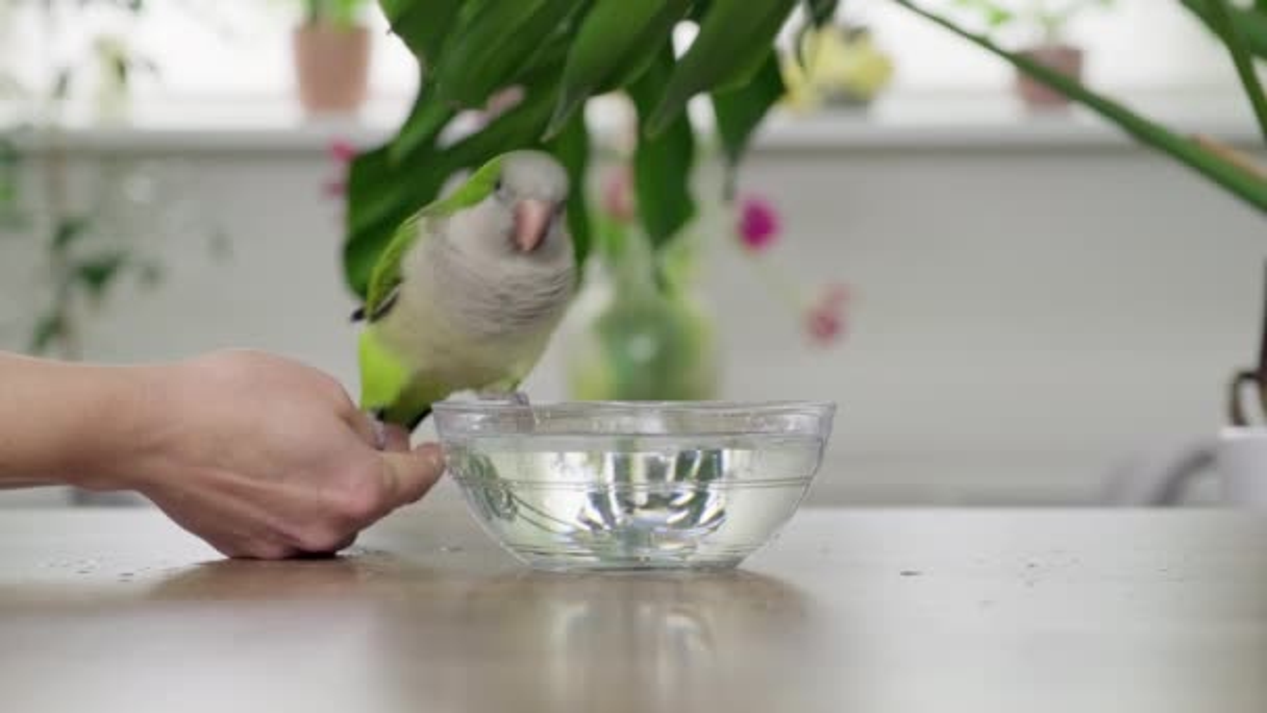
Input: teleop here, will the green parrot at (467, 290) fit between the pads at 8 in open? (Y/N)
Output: Y
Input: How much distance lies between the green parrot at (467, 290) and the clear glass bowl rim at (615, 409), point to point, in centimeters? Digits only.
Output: 16.7
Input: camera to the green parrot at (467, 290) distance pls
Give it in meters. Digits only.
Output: 1.438
